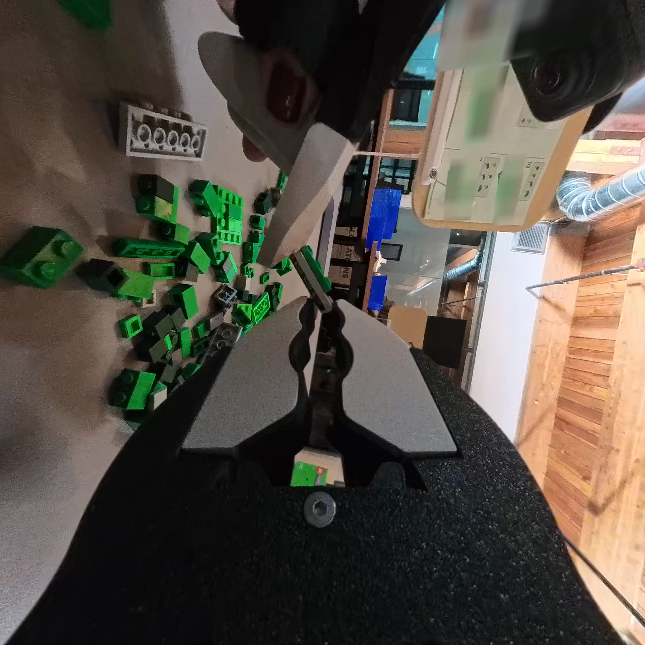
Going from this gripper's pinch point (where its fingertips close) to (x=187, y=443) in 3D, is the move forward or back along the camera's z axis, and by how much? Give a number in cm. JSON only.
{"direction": "back", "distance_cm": 7.9}

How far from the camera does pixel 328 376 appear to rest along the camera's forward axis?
4311mm

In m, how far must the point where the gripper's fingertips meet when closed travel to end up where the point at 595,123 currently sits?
2.207

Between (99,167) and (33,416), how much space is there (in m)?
0.085

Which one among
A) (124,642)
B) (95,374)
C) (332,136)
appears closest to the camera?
(124,642)

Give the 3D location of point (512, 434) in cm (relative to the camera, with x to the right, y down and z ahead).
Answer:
(253.5, 149.5, 361.1)

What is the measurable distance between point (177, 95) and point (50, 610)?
169 millimetres

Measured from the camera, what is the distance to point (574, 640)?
3.7 centimetres

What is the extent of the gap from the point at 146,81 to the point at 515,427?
4.626 m

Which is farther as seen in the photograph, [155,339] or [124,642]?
[155,339]

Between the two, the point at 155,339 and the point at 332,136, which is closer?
the point at 332,136

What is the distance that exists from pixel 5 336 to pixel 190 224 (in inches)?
3.58

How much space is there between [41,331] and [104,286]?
0.85 inches

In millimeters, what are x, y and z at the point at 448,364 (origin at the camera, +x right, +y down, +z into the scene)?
(738, 244, 1579)

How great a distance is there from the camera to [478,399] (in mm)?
3718

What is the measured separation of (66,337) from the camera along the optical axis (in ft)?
0.300

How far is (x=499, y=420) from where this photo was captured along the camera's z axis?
365.3 cm

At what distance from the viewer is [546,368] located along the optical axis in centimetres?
350.2

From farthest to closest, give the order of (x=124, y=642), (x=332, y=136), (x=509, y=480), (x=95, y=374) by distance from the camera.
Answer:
(x=95, y=374) → (x=332, y=136) → (x=509, y=480) → (x=124, y=642)

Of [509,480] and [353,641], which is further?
[509,480]

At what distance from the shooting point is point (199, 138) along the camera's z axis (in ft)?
0.432

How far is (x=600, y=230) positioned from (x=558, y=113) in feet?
15.046

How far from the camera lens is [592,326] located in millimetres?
3132

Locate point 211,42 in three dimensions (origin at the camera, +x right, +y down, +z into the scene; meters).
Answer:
(-0.035, -0.090, 0.086)

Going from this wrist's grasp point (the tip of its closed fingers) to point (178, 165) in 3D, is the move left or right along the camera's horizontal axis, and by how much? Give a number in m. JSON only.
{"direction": "left", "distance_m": 0.069}

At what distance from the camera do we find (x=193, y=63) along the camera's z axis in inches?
5.06

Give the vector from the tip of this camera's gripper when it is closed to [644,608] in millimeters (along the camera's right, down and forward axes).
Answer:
(2688, 2400, 2118)
